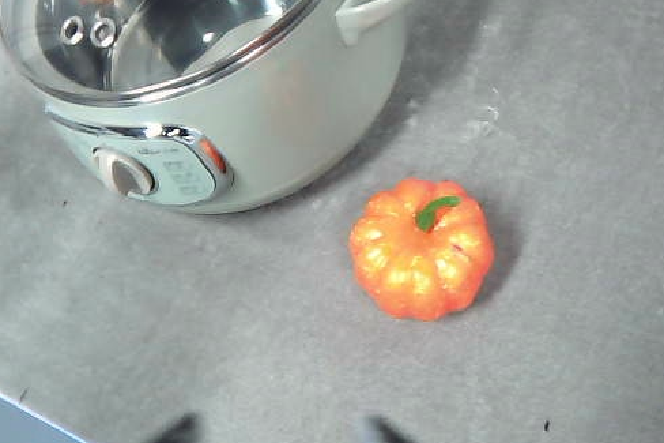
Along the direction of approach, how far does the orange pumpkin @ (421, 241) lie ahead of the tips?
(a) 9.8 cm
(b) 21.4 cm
(b)
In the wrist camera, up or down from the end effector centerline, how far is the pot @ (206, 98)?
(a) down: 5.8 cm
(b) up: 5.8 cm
(b)
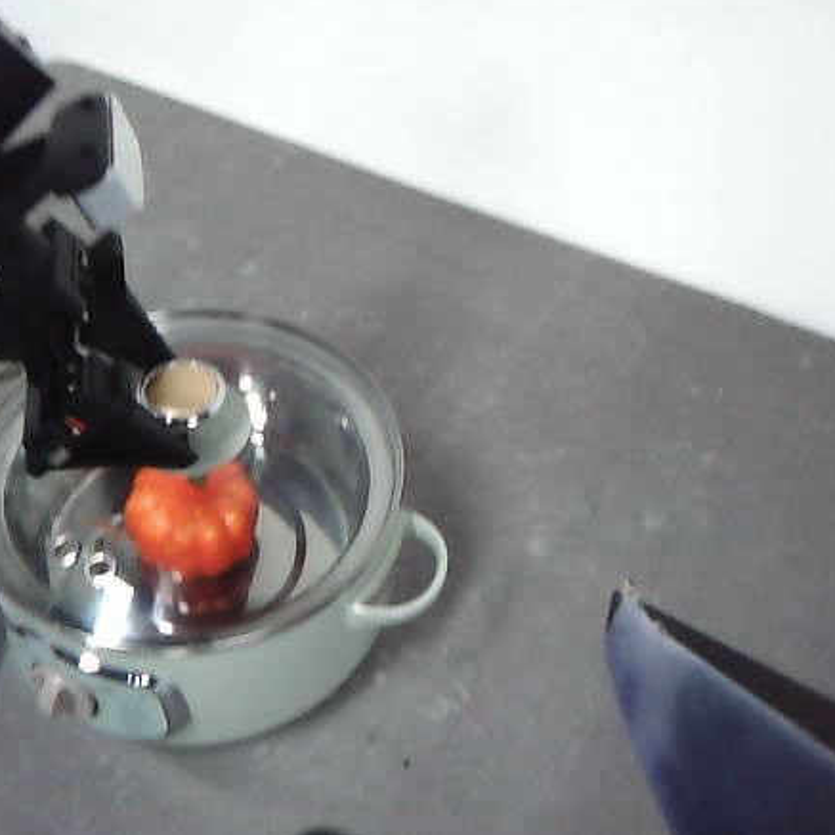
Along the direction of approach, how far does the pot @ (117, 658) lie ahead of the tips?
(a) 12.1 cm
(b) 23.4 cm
(b)
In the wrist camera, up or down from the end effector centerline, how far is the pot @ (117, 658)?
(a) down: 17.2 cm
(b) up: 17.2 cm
(a)
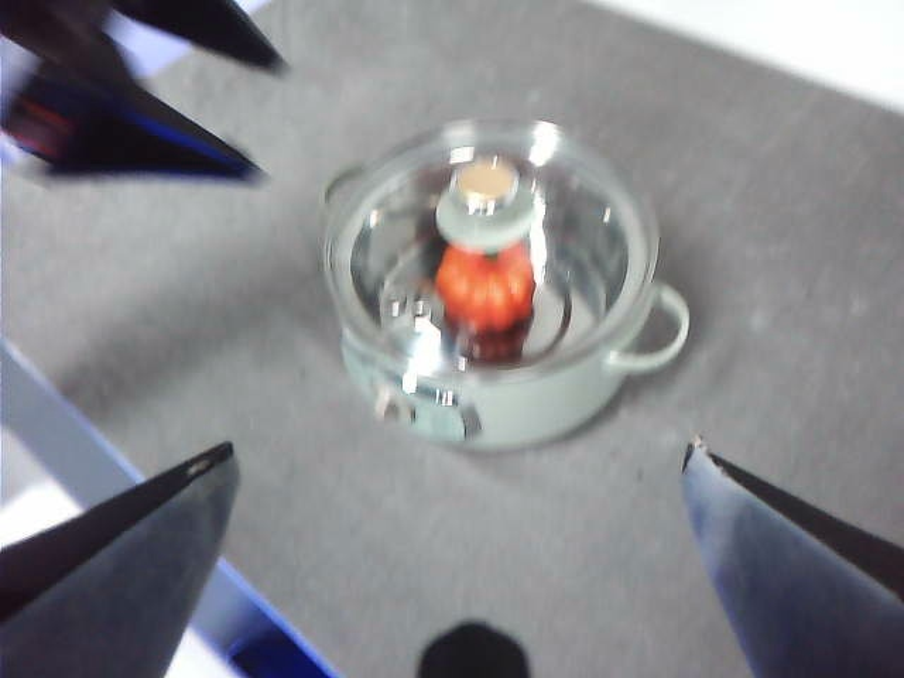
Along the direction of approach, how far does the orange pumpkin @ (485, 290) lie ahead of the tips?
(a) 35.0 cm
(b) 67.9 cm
(a)
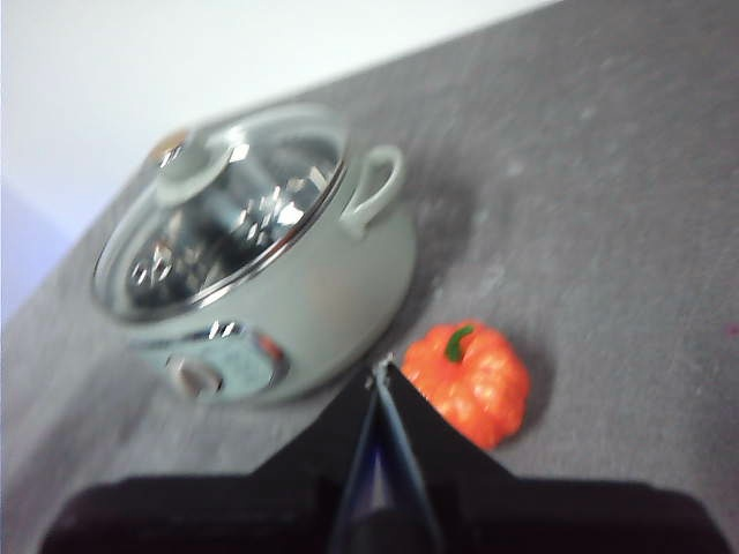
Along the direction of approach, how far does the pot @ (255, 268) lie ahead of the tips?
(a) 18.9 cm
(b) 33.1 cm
(a)
